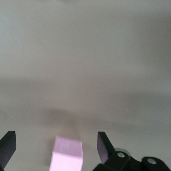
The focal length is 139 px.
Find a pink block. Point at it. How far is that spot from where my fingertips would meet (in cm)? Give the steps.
Where the fingertips would meet: pixel (56, 139), depth ≈ 16.4 cm
Pink block: pixel (67, 155), depth ≈ 26.0 cm
Forward = object depth − fingertip depth = 26.0 − 16.4 = 9.6 cm
Right of the fingertips ≈ 1.5 cm
Down from the fingertips ≈ 6.7 cm
Straight-line distance = √(forward² + right² + down²) = √(9.6² + 1.5² + 6.7²) = 11.8 cm
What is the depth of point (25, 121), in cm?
31.4
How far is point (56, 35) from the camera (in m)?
0.276
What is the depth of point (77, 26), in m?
0.270
